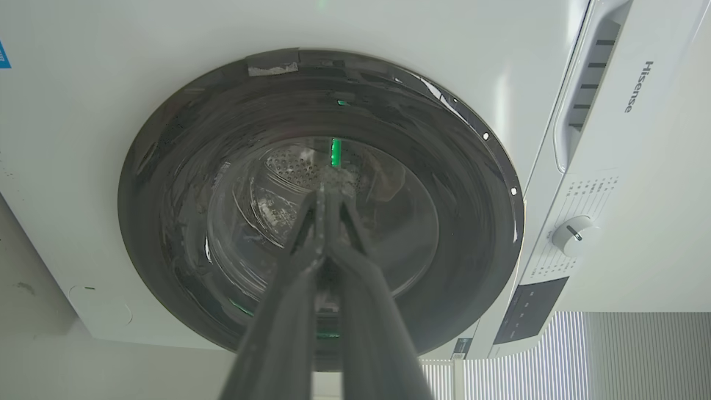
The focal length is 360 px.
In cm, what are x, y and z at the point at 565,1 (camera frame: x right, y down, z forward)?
(19.0, -17.9, 32.0)

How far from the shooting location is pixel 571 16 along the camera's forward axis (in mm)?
329

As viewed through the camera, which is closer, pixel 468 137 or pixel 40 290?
pixel 468 137

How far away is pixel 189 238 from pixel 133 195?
8.9cm

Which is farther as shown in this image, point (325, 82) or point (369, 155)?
point (369, 155)

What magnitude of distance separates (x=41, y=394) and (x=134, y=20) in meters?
0.651

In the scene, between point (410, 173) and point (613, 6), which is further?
point (410, 173)

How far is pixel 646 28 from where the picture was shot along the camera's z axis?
13.62 inches

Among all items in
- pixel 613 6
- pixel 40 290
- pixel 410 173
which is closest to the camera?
pixel 613 6

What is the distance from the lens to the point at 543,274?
579 millimetres

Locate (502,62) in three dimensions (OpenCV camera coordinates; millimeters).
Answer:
(144, -135, 352)

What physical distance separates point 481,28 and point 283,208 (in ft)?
1.093

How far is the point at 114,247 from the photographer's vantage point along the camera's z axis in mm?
522

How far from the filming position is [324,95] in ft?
1.137

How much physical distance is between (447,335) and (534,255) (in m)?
0.171

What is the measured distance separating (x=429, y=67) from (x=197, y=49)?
0.760 ft

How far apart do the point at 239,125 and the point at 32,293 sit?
511mm

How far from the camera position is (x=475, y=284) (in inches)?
19.48

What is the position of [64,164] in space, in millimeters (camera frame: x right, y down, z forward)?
(-374, -46, 435)

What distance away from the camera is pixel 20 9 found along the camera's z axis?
1.065ft

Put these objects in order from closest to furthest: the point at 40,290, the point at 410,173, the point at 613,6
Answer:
the point at 613,6
the point at 410,173
the point at 40,290

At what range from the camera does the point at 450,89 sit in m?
0.364

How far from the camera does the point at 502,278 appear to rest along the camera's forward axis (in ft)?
1.609
